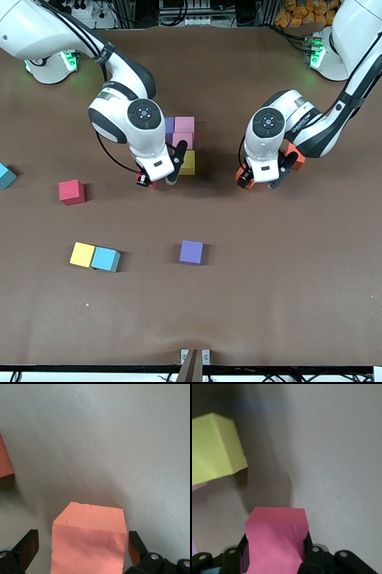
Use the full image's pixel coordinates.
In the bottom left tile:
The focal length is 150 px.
the orange block @ x=88, y=538 relative to the jaws, all three axes please
Use meters. Roughly is fine. Format: JSON Use signs: + is right and down and forward. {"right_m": 0.01, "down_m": -0.02, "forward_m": -0.04}
